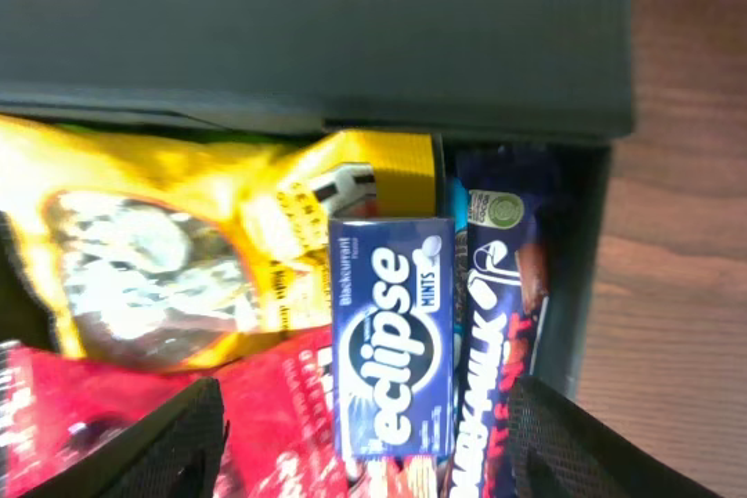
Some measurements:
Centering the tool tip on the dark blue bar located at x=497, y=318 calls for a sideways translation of 40 millimeters to the right.
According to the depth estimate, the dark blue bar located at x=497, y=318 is 132 millimeters from the camera.
